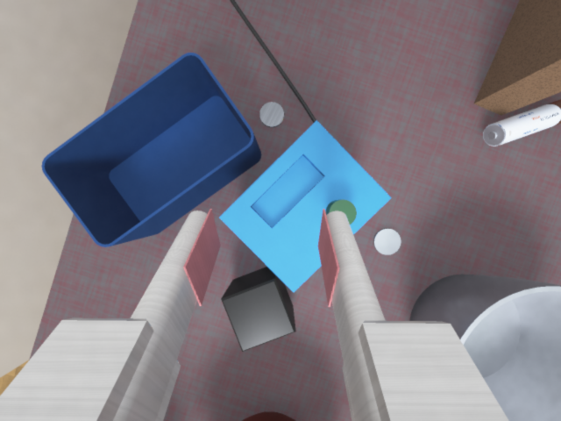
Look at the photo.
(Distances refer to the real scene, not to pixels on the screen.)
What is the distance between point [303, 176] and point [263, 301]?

Roughly 88 mm

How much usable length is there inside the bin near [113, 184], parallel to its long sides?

Roughly 117 mm

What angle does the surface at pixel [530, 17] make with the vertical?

Roughly 0 deg

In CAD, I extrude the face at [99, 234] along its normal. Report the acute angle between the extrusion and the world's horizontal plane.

Roughly 1 deg

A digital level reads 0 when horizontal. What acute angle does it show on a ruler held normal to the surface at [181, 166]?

Roughly 90 deg

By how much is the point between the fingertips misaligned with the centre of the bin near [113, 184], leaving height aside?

Roughly 87 mm

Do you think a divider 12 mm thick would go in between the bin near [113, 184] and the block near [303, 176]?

Yes

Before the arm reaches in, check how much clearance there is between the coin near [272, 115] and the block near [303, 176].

Roughly 29 mm

